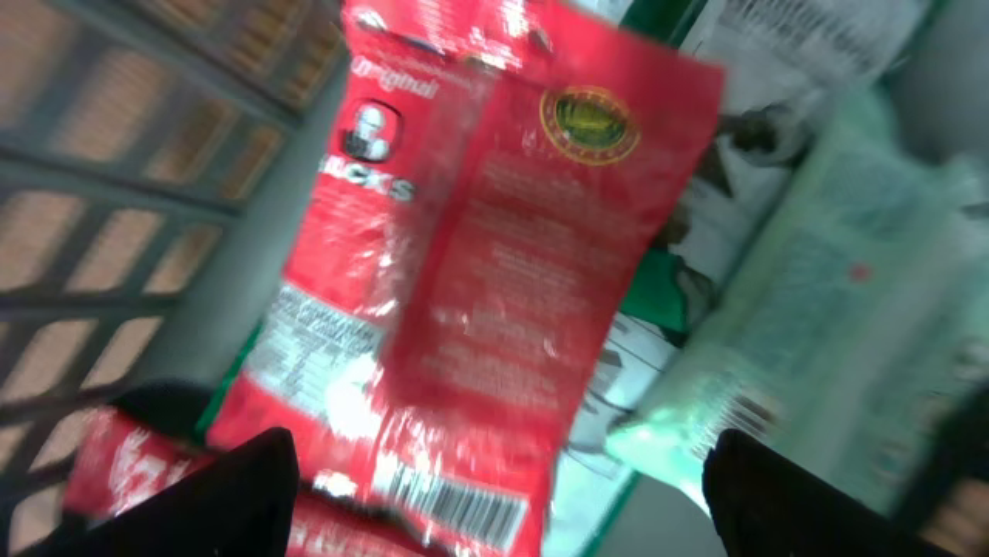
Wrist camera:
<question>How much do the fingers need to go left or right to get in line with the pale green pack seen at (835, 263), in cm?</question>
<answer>9.6 cm to the right</answer>
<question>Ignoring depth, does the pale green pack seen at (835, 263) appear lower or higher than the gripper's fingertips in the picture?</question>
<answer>higher</answer>
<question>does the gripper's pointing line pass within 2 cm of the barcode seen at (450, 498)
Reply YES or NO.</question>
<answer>NO</answer>
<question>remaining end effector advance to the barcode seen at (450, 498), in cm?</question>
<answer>2.7 cm</answer>
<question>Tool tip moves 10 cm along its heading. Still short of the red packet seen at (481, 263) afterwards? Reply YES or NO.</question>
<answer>NO</answer>
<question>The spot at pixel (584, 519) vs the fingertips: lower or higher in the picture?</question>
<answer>lower</answer>
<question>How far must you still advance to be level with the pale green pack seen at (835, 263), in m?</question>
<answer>0.058 m</answer>
